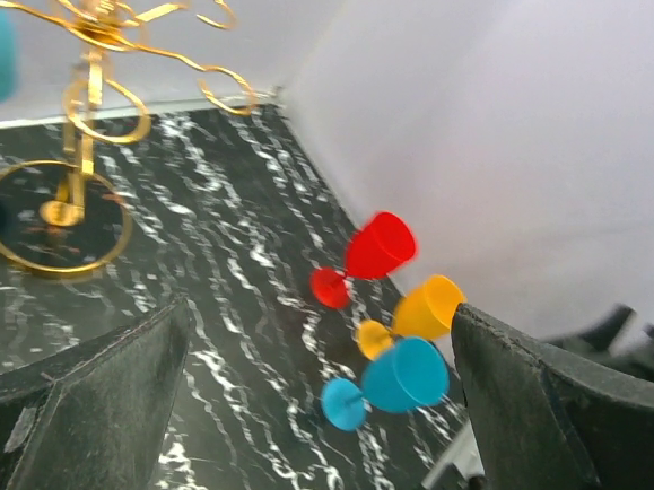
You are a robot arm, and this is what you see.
depth to the surface at (505, 330): 0.112m
depth to the surface at (342, 403): 0.634m
depth to the surface at (288, 377): 0.608m
